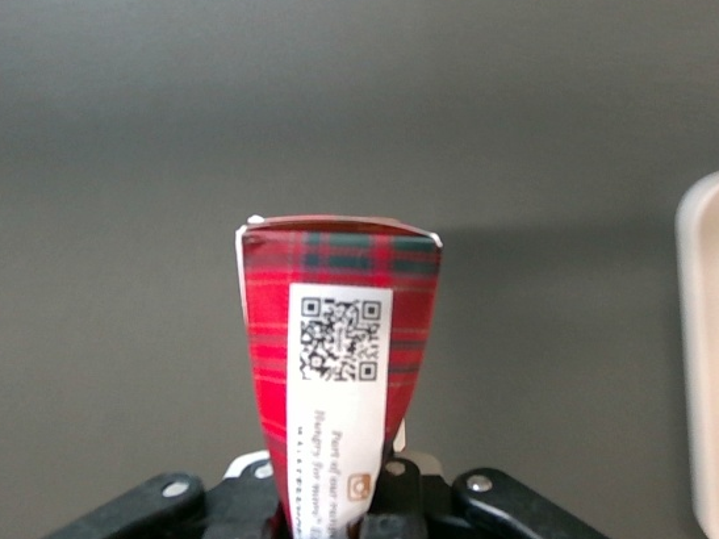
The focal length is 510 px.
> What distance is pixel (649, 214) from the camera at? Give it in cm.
32.2 centimetres
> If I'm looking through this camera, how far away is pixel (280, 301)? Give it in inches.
3.6 inches
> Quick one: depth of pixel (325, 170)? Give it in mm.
327 millimetres
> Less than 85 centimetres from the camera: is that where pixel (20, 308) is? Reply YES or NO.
YES
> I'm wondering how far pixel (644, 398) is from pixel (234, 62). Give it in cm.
34.7 centimetres
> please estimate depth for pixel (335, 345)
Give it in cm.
9.1 centimetres
